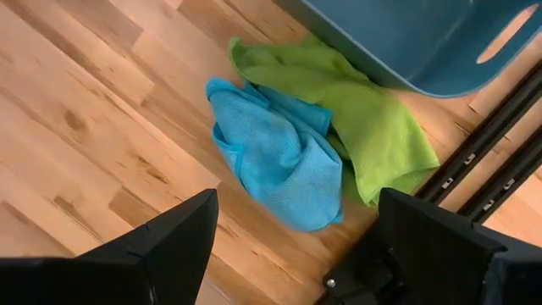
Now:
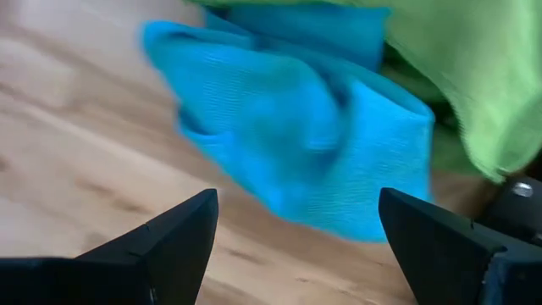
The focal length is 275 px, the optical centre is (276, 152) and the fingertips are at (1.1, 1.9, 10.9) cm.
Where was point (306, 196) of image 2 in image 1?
[272, 191]
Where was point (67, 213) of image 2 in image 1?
[110, 170]
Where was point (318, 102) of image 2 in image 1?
[291, 143]
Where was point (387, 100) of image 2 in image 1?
[324, 152]
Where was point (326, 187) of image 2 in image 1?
[284, 188]
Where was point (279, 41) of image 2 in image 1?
[281, 108]
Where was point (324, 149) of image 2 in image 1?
[287, 167]
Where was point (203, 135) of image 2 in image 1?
[225, 143]
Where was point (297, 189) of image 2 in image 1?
[268, 186]
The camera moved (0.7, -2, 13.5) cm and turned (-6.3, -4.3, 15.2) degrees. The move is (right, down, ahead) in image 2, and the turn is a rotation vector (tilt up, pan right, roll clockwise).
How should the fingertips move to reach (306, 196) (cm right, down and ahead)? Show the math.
In image 1: (272, 191)
Lens distortion: small
Corrected for the turn = (272, 191) rotated by (6.3, 4.3, -15.2) degrees = (299, 158)
Shift in y = 158 - 196 = -38 px
Pixels from centre = 158 - 152 = 6 px
Depth = (focal length * move down - pixels from centre * move ahead) / shift = (275 * (-2) - 6 * 13.5) / (-38) = (-550 - 81) / (-38) = -631 / (-38) = 16.6 cm
Right of the camera = (x - centre x) * depth / focal length = (306 - 276) * 16.6 / 275 = 1.8 cm
Down from the camera = (y - centre y) * depth / focal length = (196 - 152) * 16.6 / 275 = 2.7 cm
Offset = (right, down, depth) - fingertips = (1.8, 2.7, 16.6) - (1.1, 1.9, 10.9) = (0.7, 0.8, 5.7) cm
Between the fingers? no
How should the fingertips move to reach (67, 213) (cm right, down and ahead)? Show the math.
In image 1: (110, 170)
Lens distortion: small
Corrected for the turn = (110, 170) rotated by (6.3, 4.3, -15.2) degrees = (144, 178)
Shift in x = 144 - 67 = 77 px
Pixels from centre = 144 - 276 = -132 px
Depth = (focal length * move right - pixels from centre * move ahead) / shift = (275 * 0.7 - (-132) * 13.5) / 77 = (192.5 - (-1782)) / 77 = 1974.5 / 77 = 25.6 cm
Right of the camera ≈ -19.7 cm
Down from the camera ≈ 5.7 cm
Offset = (right, down, depth) - fingertips = (-19.7, 5.7, 25.6) - (1.1, 1.9, 10.9) = (-20.8, 3.8, 14.7) cm
Between the fingers? no
